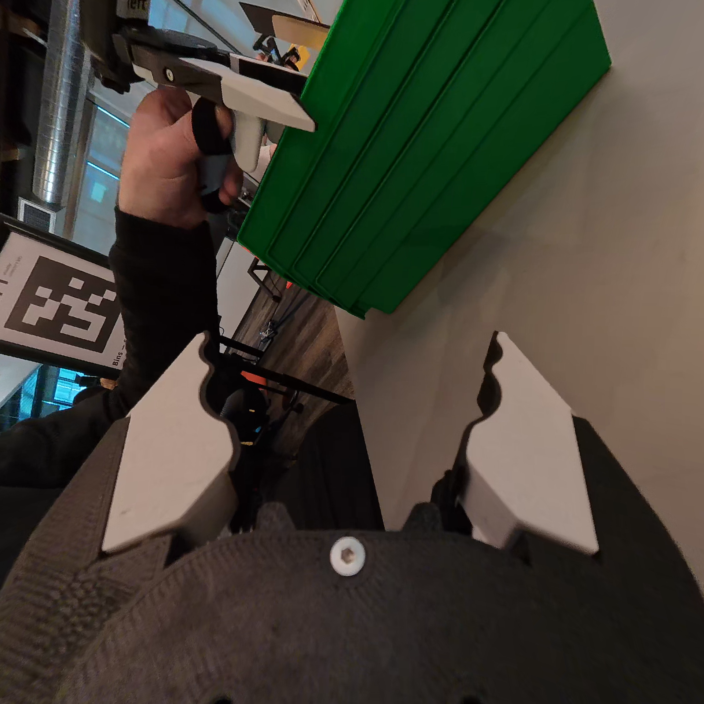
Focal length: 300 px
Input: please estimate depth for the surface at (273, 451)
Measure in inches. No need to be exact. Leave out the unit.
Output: 88
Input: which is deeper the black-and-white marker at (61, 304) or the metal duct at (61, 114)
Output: metal duct
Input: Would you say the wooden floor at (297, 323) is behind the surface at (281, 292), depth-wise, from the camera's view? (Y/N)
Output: N
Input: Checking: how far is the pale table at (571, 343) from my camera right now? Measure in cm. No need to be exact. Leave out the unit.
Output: 18
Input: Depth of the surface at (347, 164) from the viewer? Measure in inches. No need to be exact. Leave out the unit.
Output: 9
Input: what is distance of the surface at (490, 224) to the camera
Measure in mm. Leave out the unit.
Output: 270
